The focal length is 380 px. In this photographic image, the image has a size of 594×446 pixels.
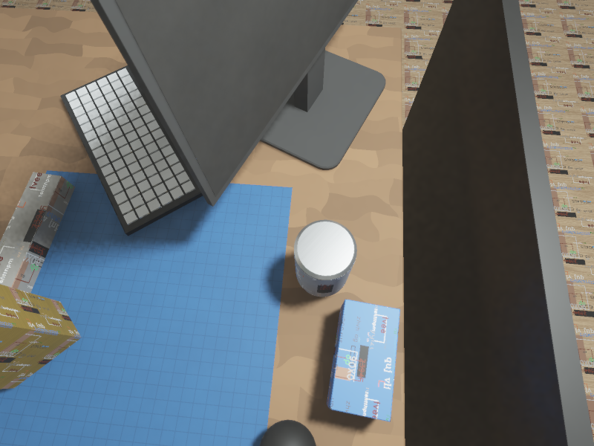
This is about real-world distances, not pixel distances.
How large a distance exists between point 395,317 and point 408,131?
2.052 ft

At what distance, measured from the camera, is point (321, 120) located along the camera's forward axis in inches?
24.61

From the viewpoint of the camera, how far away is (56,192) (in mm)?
558

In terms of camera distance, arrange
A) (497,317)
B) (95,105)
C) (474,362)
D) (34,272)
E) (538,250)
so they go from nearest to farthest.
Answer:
(538,250) < (497,317) < (474,362) < (34,272) < (95,105)

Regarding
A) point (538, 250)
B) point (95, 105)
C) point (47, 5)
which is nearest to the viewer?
point (538, 250)

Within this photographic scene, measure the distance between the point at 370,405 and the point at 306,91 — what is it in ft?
1.462

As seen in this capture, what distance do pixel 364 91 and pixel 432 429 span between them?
560 mm

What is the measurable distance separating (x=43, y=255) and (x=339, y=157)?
46.7cm

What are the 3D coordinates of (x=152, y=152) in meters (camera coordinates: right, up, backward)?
(-0.231, 0.112, -0.602)

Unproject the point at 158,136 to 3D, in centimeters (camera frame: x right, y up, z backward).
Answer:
(-22.5, 14.1, -61.1)

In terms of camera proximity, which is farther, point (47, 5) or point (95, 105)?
point (47, 5)

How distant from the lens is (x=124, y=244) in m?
0.561

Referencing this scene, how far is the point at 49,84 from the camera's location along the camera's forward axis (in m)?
0.679

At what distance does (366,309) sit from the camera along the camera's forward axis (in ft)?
1.478

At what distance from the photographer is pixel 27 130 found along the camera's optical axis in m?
0.643

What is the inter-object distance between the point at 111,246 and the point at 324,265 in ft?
1.099

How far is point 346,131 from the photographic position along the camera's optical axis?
0.616 metres

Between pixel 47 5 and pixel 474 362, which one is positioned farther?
pixel 47 5

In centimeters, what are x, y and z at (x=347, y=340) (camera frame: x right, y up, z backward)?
(5.9, -13.7, -43.8)

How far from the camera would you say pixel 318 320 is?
0.514 metres

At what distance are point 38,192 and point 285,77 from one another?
40.1cm

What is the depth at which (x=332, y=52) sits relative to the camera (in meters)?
0.692
